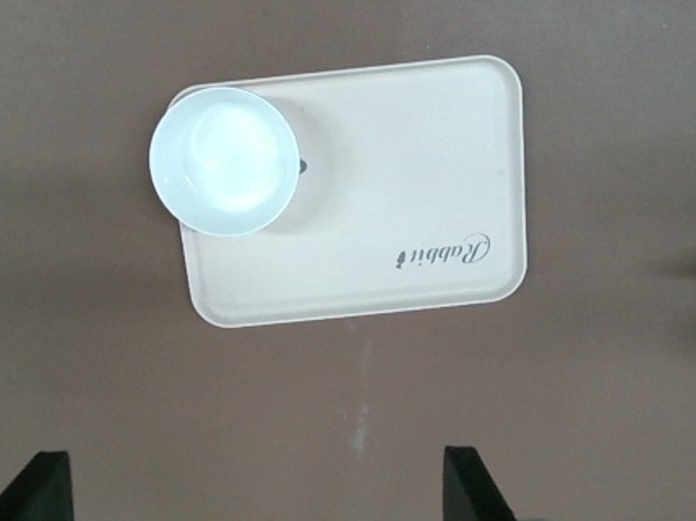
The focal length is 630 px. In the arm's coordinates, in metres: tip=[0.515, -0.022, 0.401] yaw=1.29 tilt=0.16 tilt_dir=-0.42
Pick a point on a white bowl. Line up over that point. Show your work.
White bowl: pixel (224, 150)
Spot straight below the gripper: (297, 183)
Gap right in the picture ≈ -0.061 m
Gap up in the picture ≈ 0.034 m
Picture right, in the arm's axes = (cos(yaw), sin(yaw)) = (cos(1.29), sin(1.29)) = (0.277, 0.961)
Picture up, in the arm's axes = (-sin(yaw), cos(yaw)) = (-0.961, 0.277)
Move = gap right × picture right + gap up × picture up = -0.061 × (0.277, 0.961) + 0.034 × (-0.961, 0.277) = (-0.050, -0.049) m
Goal = tip + move = (0.515, -0.022) + (-0.050, -0.049) = (0.465, -0.071) m
Length of the move = √((-0.050)² + (-0.049)²) = 0.070 m
Lined up already (within 0.02 m)? 0.070 ≥ 0.02, so no
